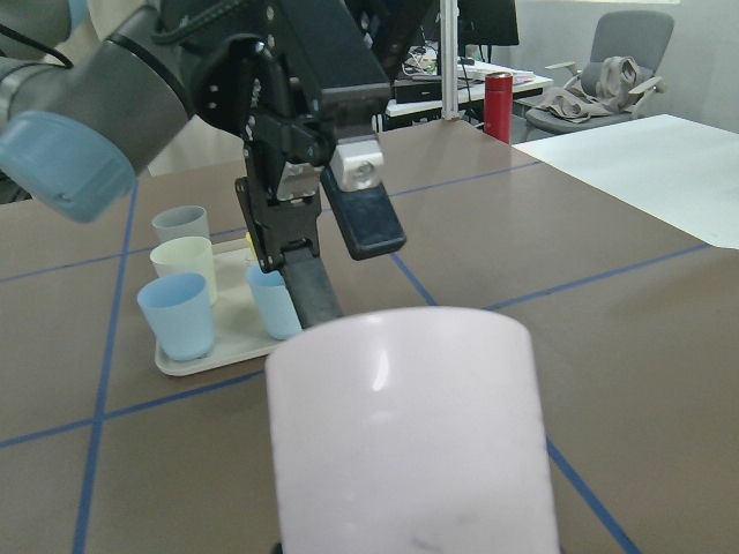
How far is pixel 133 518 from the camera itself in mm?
449

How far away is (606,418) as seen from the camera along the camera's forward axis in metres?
0.492

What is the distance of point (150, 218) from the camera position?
100.9 centimetres

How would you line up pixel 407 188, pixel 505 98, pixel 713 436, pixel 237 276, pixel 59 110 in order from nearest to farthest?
pixel 59 110 → pixel 713 436 → pixel 237 276 → pixel 407 188 → pixel 505 98

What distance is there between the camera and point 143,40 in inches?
13.41

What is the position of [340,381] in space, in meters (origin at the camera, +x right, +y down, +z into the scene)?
(-0.005, 0.019, 0.094)

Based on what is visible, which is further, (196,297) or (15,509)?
(196,297)

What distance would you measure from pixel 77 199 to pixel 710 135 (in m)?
1.544

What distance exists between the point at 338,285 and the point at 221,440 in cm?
28.6

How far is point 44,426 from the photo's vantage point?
554 millimetres

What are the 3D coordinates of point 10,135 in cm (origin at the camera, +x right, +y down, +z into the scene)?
(-22.6, -8.8, 33.4)

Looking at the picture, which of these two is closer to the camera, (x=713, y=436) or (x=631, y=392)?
(x=713, y=436)

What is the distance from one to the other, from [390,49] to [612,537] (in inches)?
14.76

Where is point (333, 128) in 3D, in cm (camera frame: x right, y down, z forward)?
(-1.7, -6.7, 24.5)

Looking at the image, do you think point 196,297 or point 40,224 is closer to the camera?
point 196,297

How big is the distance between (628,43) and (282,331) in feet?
9.384

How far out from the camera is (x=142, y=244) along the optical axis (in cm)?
91.8

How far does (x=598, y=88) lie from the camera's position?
2833 millimetres

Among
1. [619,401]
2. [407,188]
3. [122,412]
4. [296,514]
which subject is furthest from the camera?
[407,188]

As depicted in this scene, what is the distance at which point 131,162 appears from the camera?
0.362 m

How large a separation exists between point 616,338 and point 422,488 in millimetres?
568

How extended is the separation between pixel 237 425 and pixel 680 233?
2.172 ft

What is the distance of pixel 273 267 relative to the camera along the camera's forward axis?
392mm
